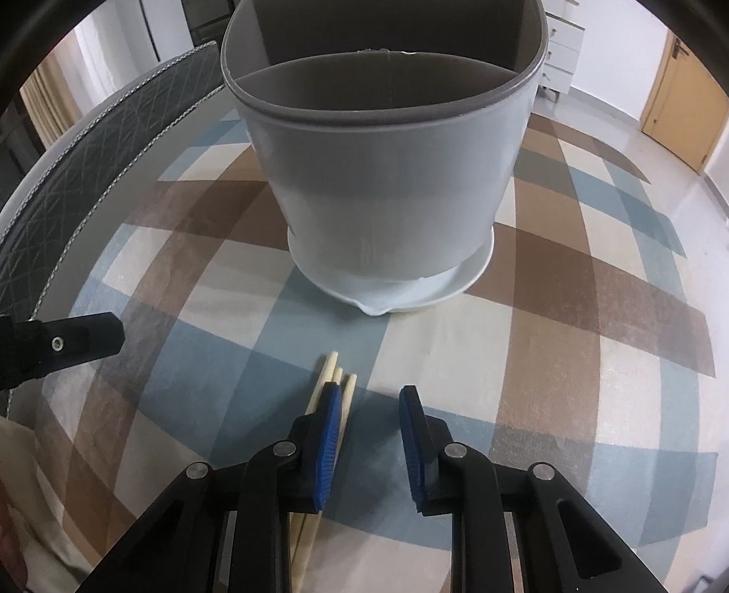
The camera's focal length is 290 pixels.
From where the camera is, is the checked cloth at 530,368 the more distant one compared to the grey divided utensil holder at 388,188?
yes
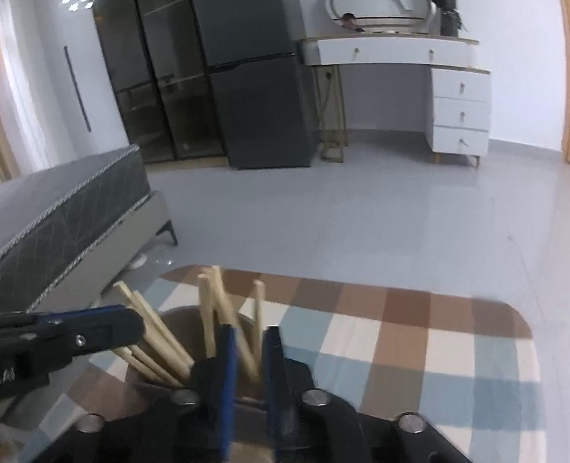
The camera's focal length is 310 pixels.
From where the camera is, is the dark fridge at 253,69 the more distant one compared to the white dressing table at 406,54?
yes
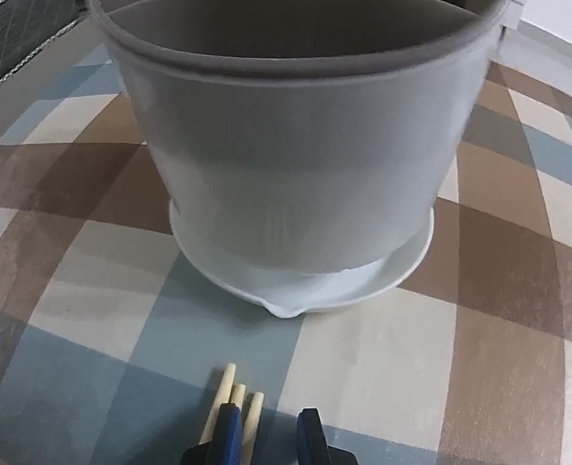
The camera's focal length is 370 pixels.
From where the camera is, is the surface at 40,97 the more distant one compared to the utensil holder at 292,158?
yes
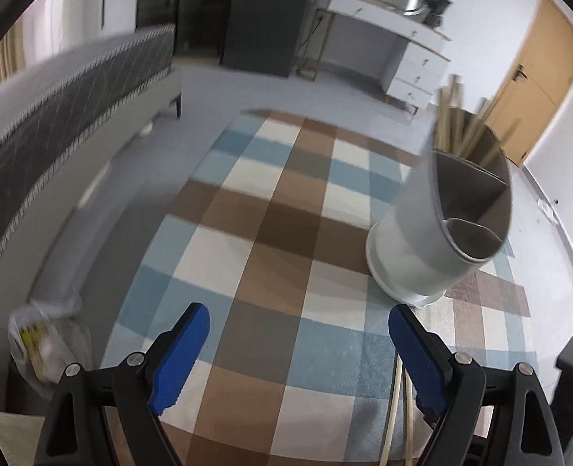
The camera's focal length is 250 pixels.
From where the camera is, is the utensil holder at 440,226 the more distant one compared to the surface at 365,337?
no
